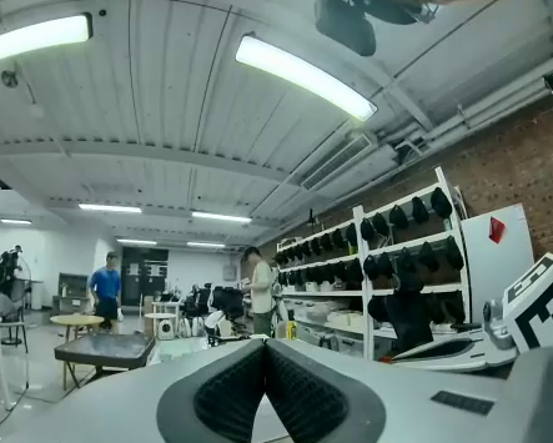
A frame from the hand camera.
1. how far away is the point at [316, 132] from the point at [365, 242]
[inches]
Close to 59.6 inches.
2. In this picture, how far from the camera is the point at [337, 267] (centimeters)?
Looks like 233.8 centimeters.
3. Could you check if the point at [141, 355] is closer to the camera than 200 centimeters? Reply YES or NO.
YES
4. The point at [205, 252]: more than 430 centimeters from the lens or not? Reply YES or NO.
YES
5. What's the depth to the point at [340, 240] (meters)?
2.409 meters, roughly.
